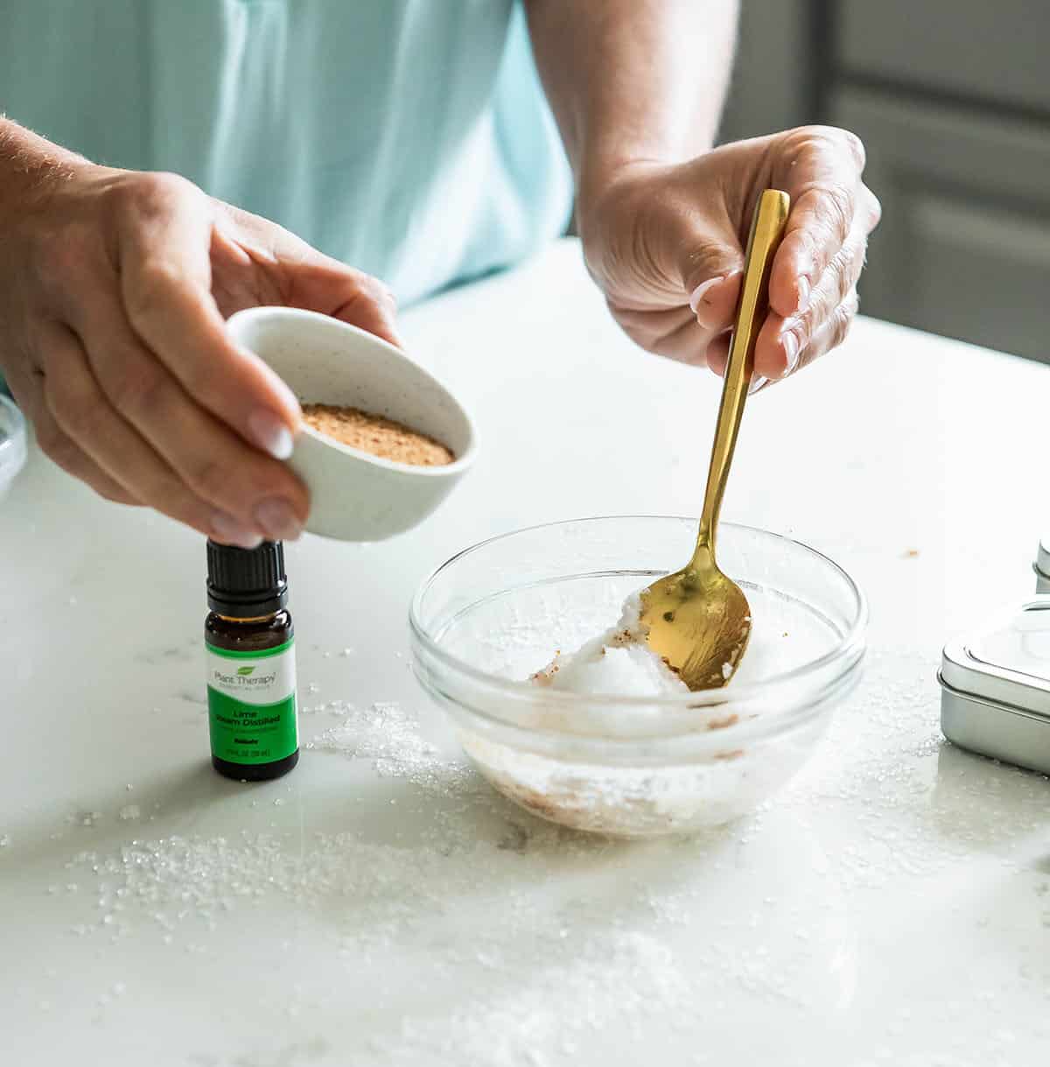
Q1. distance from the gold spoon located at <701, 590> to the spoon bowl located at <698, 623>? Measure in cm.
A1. 1.0

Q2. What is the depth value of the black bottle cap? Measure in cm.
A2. 57.6

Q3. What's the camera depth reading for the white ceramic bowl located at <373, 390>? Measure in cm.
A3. 57.5

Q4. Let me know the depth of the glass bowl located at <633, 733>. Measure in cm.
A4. 55.0

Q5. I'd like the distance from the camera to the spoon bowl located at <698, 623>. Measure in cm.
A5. 61.9

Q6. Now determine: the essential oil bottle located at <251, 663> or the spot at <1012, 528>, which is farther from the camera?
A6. spot at <1012, 528>

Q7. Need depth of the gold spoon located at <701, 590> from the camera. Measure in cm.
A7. 62.2

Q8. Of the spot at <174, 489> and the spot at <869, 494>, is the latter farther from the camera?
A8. yep

